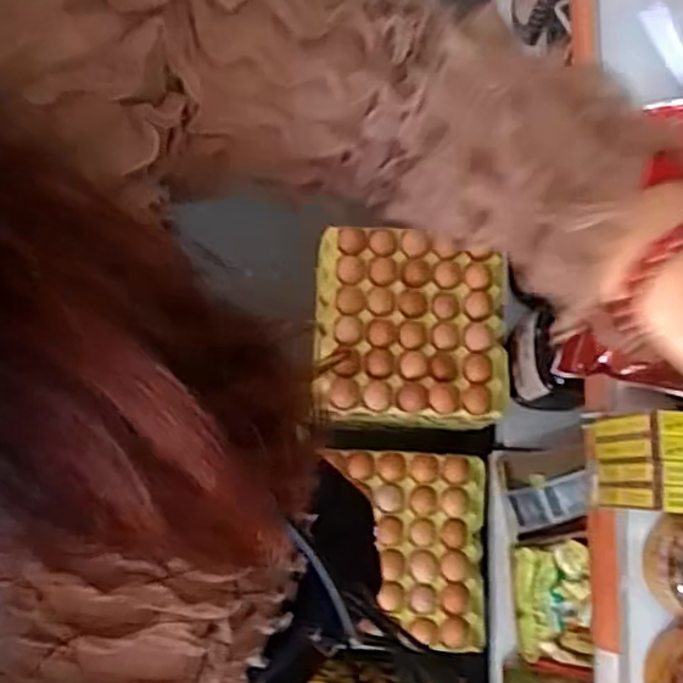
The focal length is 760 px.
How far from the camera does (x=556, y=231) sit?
0.929 feet

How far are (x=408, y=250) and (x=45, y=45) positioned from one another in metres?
1.028

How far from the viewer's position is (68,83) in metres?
0.201

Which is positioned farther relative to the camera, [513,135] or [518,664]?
[518,664]

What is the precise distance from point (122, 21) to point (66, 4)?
21mm

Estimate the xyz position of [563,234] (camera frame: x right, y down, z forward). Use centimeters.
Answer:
(8.2, -4.0, 28.1)

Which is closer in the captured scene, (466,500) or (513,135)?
(513,135)

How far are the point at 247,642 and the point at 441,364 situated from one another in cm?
76.9

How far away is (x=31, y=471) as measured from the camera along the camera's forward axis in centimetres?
21.9

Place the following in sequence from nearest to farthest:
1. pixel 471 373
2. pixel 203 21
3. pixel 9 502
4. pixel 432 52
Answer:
pixel 9 502 < pixel 203 21 < pixel 432 52 < pixel 471 373

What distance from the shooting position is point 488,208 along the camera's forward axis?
32.0 centimetres

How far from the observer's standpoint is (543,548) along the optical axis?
120.7cm

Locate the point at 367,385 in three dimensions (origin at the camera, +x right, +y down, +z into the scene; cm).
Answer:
(3.9, 6.7, 115.4)

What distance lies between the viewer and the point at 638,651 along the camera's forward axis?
795mm

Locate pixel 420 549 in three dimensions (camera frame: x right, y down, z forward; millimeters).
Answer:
(126, 331, 1206)

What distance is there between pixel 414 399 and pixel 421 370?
0.049 metres

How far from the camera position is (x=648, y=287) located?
26.1 centimetres

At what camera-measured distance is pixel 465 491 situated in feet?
3.998

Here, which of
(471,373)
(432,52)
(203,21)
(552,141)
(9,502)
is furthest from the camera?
(471,373)

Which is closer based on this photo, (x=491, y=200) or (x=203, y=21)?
(x=203, y=21)

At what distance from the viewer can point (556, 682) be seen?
3.784 ft

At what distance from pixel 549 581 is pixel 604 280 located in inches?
40.50

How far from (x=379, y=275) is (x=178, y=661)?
95.0 cm
